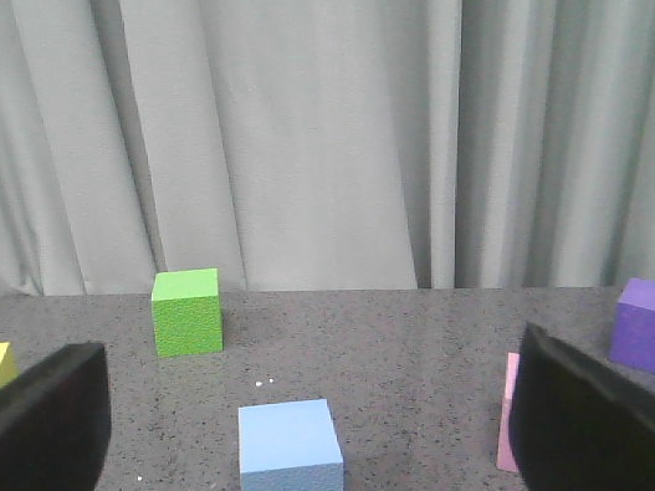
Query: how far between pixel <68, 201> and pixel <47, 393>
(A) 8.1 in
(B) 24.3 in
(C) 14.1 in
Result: B
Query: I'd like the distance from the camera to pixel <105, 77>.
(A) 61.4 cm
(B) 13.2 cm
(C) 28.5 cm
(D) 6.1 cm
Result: A
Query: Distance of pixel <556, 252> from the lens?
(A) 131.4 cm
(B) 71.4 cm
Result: B
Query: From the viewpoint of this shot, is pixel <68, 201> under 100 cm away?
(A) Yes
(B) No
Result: A
